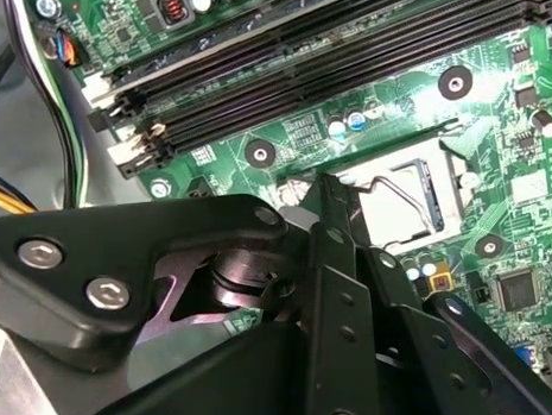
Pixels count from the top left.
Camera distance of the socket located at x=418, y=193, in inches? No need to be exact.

About 7 in.

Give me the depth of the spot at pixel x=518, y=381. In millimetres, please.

About 96 mm.

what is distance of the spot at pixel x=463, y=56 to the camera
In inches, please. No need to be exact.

About 6 in.

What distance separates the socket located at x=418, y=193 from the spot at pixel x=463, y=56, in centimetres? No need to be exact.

About 5 cm.

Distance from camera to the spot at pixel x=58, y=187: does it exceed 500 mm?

Nope.

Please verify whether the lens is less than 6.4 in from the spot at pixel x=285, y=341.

Yep.

